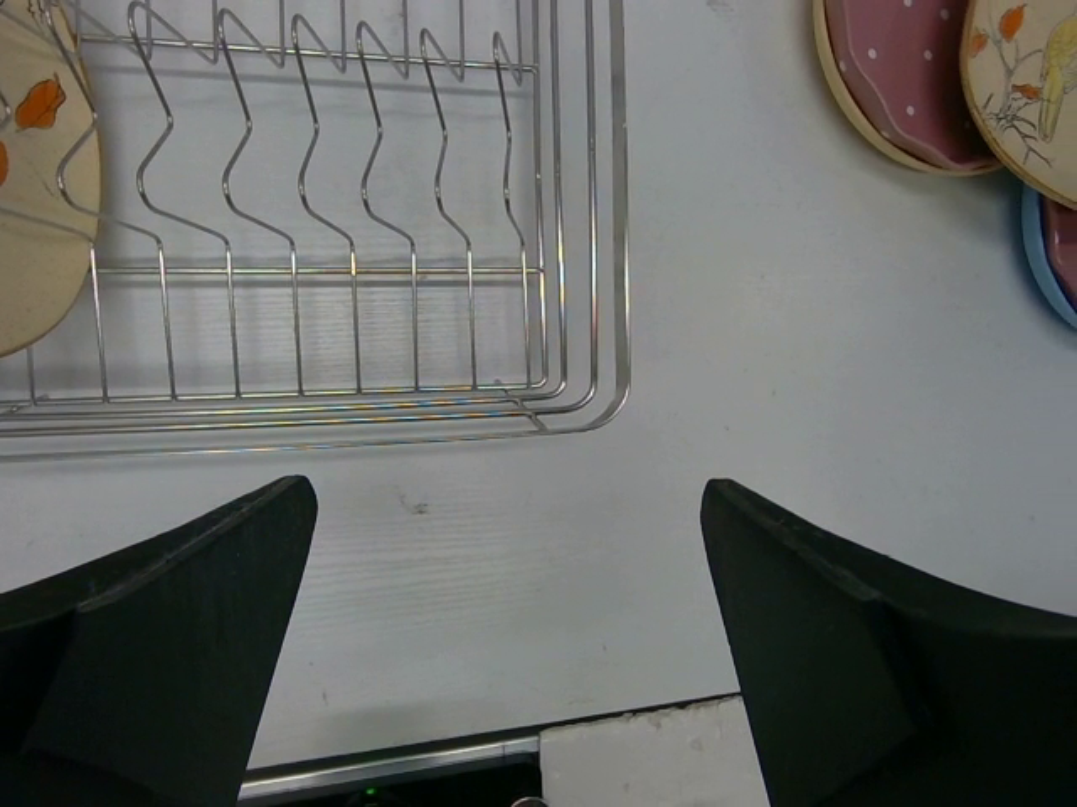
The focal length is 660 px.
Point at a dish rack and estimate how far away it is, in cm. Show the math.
Position in the image: (360, 244)
Edges: (100, 230), (626, 230)
Span in the image = 626 − 100 = 526 px
Physical span ≈ 28.3 cm
Depth = focal length × physical span / span in the image = 660 × 28.3 / 526 = 35.5 cm
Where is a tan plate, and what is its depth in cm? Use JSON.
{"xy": [46, 236], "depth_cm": 29.1}
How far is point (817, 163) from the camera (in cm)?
41.9
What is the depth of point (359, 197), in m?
0.357
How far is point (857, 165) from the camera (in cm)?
42.6
